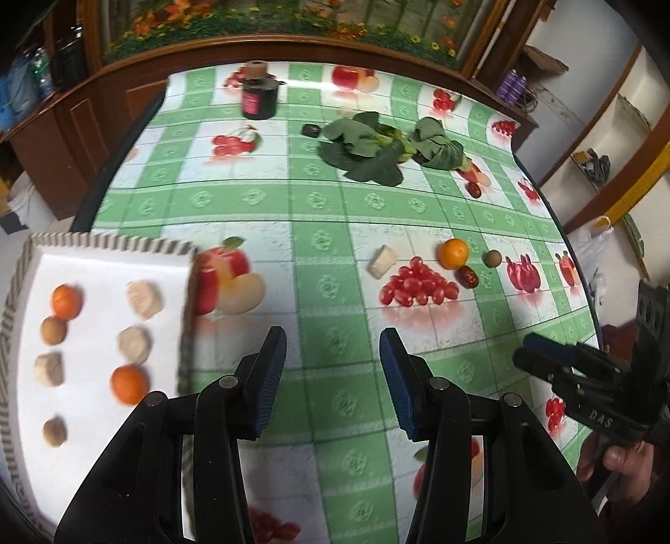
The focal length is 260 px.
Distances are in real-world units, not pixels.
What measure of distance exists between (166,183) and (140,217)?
54mm

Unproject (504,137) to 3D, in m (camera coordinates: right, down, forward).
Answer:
(0.434, -0.341, 0.474)

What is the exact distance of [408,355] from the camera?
9.5 cm

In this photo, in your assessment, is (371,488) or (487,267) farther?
(487,267)

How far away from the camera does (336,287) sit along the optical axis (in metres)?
0.23

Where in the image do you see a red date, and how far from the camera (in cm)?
(468, 276), 25.2 cm

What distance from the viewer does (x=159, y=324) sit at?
176 millimetres

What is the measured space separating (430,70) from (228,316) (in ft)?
4.52

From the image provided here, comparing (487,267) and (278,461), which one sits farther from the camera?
(487,267)

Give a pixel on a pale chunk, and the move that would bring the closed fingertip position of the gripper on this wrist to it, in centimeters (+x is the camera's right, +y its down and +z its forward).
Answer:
(382, 262), offset (4.5, -4.5, 9.6)

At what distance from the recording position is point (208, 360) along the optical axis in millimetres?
180

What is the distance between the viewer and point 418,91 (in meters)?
0.40

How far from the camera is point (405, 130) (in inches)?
15.80

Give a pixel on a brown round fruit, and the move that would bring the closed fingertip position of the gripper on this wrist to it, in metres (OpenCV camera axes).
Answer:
(492,258), offset (0.199, -0.053, 0.144)

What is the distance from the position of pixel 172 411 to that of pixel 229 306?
143 mm

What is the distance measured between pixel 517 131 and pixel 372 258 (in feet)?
5.62

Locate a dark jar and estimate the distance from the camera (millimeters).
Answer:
[260, 97], 296 millimeters

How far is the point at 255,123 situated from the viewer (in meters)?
0.33

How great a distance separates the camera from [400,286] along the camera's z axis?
246mm

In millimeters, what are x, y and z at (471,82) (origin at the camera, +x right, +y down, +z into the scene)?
(764, -1046, 966)

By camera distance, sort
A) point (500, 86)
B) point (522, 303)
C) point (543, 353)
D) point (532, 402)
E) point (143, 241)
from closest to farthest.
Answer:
1. point (543, 353)
2. point (143, 241)
3. point (532, 402)
4. point (522, 303)
5. point (500, 86)
